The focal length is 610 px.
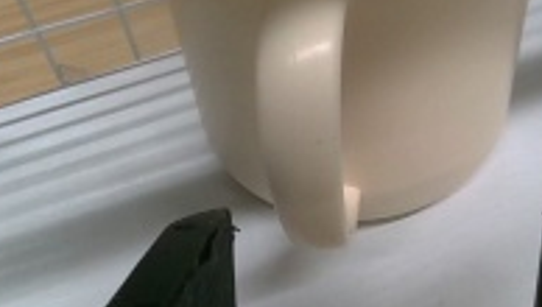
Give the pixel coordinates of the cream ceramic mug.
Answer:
[350,40]

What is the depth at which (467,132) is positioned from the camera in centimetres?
14.5

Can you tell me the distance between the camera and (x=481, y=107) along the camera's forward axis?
0.141 metres

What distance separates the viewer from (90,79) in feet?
0.684

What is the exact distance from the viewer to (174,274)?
3.09 inches

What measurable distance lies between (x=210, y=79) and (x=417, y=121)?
0.046 m

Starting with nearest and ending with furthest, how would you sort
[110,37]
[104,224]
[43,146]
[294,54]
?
1. [294,54]
2. [104,224]
3. [43,146]
4. [110,37]

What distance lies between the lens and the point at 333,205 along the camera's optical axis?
102 millimetres

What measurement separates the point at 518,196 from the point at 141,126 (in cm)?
11.2

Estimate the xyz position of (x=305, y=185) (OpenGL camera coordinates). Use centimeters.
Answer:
(0.6, -0.5, -9.8)

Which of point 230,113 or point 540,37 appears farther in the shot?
point 540,37

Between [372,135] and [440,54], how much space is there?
22 mm

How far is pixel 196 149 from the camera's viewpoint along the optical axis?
182 millimetres

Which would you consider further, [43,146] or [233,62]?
[43,146]

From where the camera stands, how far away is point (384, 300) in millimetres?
142

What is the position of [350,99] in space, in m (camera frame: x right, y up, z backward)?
(0.016, 0.011, -0.123)

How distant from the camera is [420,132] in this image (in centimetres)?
13.5
